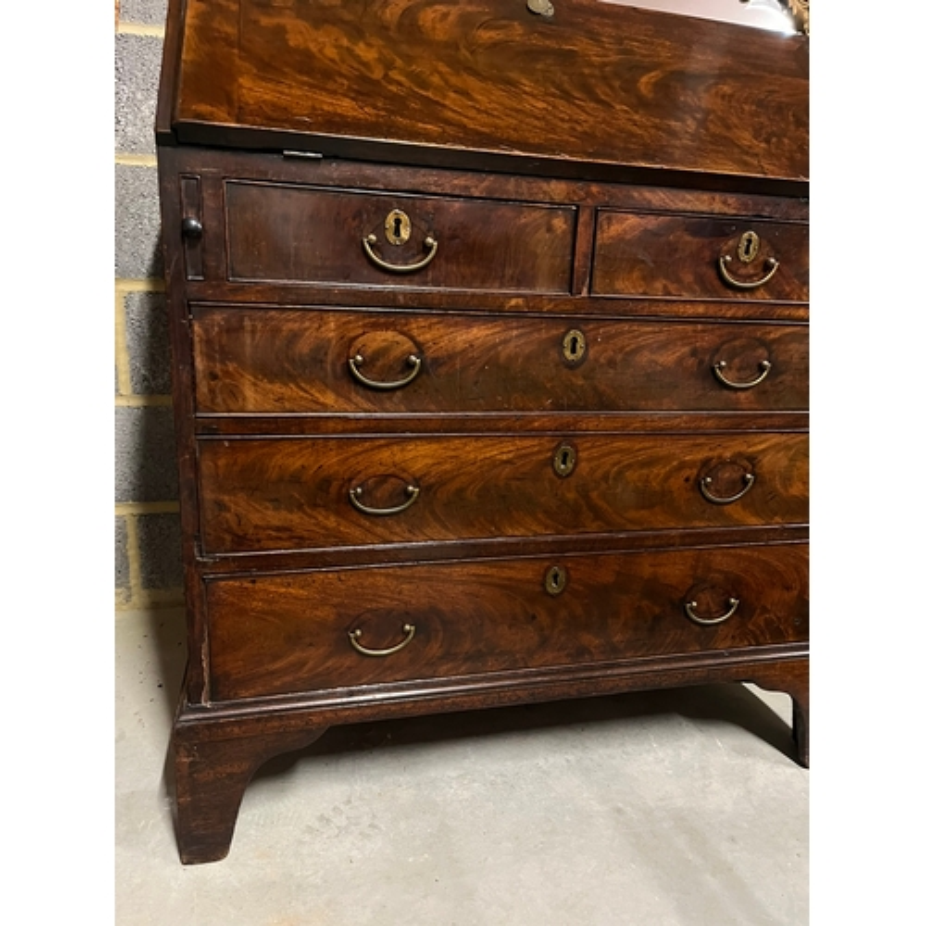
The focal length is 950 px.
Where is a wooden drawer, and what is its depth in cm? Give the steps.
Position in the image: (488, 362)
Opposite edges: (199, 362), (804, 367)
Apparent size = √((804 − 199)² + (367 − 362)²) = 605 px
Physical size ≈ 81.3 cm
Depth = focal length × physical size ÷ apparent size = 950 × 81.3 ÷ 605 = 127.7 cm
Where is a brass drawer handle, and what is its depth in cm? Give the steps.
Position in the image: (400, 265)
Opposite edges: (367, 256), (432, 258)
Apparent size = √((432 − 367)² + (258 − 256)²) = 65 px
Physical size ≈ 8.3 cm
Depth = focal length × physical size ÷ apparent size = 950 × 8.3 ÷ 65 = 121.3 cm
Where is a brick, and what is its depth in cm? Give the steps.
Position in the image: (136, 91)
Opposite edges: (132, 152), (139, 36)
Apparent size = √((139 − 132)² + (152 − 36)²) = 116 px
Physical size ≈ 21.6 cm
Depth = focal length × physical size ÷ apparent size = 950 × 21.6 ÷ 116 = 176.9 cm
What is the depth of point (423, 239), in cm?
121.6
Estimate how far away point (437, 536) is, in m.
1.316
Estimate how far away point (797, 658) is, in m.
1.531
